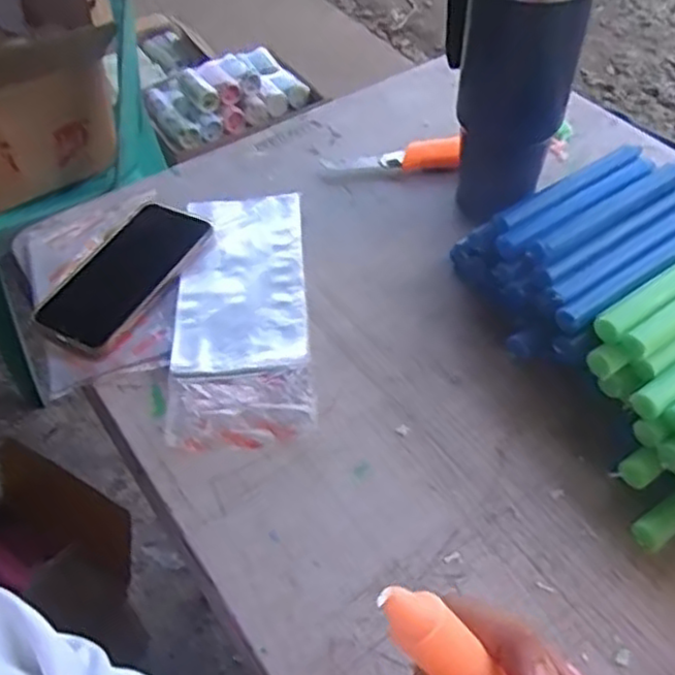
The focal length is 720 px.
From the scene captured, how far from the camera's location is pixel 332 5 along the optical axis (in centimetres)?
242.0

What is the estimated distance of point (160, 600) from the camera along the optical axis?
1.147m

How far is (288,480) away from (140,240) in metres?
0.267

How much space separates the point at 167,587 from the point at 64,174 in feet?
2.251

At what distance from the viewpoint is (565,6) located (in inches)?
20.19

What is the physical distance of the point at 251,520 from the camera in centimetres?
46.9

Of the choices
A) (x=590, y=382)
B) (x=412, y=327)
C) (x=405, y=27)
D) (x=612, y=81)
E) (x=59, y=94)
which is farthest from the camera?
(x=405, y=27)

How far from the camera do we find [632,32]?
2.238 meters

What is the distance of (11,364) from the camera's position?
144.4cm

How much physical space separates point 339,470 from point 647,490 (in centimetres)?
20.0

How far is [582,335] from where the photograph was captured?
1.637 ft

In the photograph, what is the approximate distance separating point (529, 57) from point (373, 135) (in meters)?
0.231

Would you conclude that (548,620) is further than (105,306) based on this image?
No

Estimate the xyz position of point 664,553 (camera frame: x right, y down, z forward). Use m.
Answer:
(0.202, 0.134, 0.447)

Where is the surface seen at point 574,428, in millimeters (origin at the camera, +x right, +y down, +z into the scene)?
(165, 64, 503)

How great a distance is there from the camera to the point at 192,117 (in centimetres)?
144.9

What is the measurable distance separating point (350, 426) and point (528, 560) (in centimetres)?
14.7

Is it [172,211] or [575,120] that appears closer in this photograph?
[172,211]

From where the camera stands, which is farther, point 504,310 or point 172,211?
point 172,211

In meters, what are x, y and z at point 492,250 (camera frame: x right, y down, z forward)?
(0.121, -0.068, 0.563)

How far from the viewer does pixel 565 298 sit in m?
0.505

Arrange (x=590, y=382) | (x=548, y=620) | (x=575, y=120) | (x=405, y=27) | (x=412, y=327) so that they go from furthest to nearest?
(x=405, y=27) > (x=575, y=120) > (x=412, y=327) > (x=590, y=382) > (x=548, y=620)

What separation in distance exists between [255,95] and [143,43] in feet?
2.030
